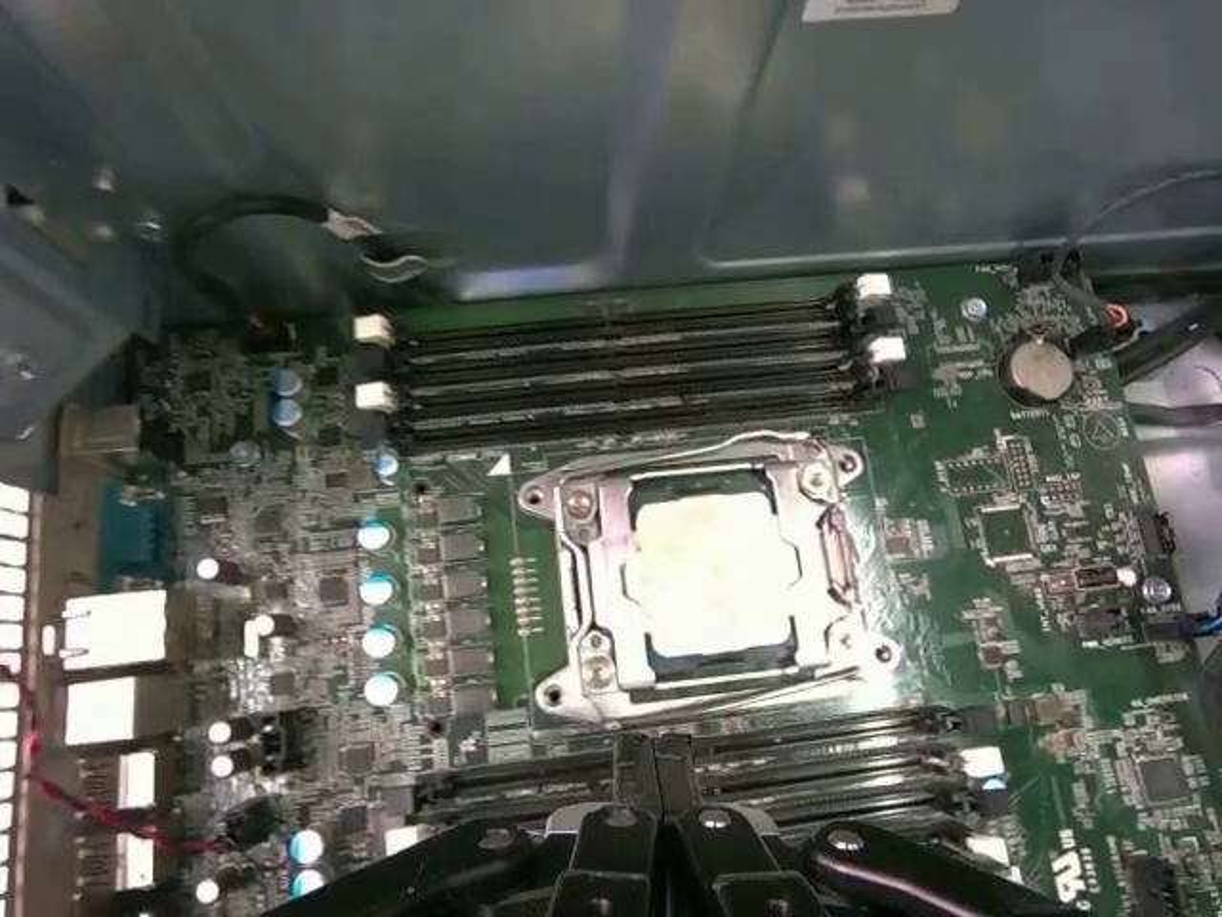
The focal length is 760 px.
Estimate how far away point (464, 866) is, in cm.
9.5
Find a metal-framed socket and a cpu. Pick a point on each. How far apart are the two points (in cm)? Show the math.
Metal-framed socket: at (583, 575), depth ~ 21.3 cm
Cpu: at (716, 575), depth ~ 21.2 cm
Offset across the image ~ 3.7 cm
Depth offset = 21.3 - 21.2 = 0.1 cm
Straight-line distance = sqrt(offset across the image**2 + depth offset**2) = sqrt(3.7**2 + 0.1**2) = 3.7 cm
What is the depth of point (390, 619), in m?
0.211
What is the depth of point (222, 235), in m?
0.184
